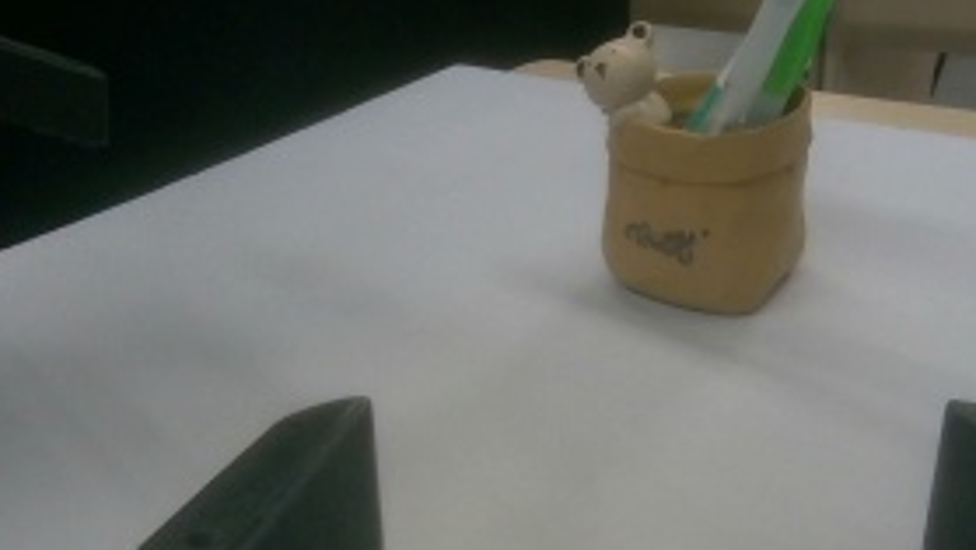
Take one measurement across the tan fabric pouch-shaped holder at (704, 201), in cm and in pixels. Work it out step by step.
Actual span: about 7.5 cm
Edge pixels: (609, 191), (801, 203)
Apparent span = sqrt((801 - 609)^2 + (203 - 191)^2) = 192 px
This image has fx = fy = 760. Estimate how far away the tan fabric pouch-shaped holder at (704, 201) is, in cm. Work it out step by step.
Depth = focal length * actual span / apparent span = 760 * 7.5 / 192 = 29.7 cm
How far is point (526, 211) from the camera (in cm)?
41.2
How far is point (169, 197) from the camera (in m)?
0.492
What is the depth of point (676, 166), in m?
0.276
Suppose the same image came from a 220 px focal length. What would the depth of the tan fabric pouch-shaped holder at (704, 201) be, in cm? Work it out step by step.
Depth = focal length * actual span / apparent span = 220 * 7.5 / 192 = 8.6 cm
